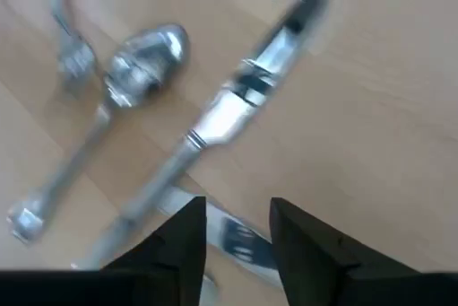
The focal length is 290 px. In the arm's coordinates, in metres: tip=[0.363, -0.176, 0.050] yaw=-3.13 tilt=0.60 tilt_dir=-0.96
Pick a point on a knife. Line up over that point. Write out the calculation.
Knife: pixel (223, 117)
Where the gripper would land: (267, 207)
Offset right in the image ≈ -0.023 m
Offset up in the image ≈ 0.051 m
Image right, in the arm's axes = (cos(yaw), sin(yaw)) = (cos(-3.13), sin(-3.13)) = (-1.000, -0.012)
Image up, in the arm's axes = (-sin(yaw), cos(yaw)) = (0.012, -1.000)
Move = offset right × image right + offset up × image up = -0.023 × (-1.000, -0.012) + 0.051 × (0.012, -1.000) = (0.024, -0.051) m
Target = tip + move = (0.363, -0.176) + (0.024, -0.051) = (0.387, -0.227) m
Length of the move = √(0.024² + (-0.051)²) = 0.056 m
Lined up to begin with (within 0.02 m)? 0.056 ≥ 0.02, so no
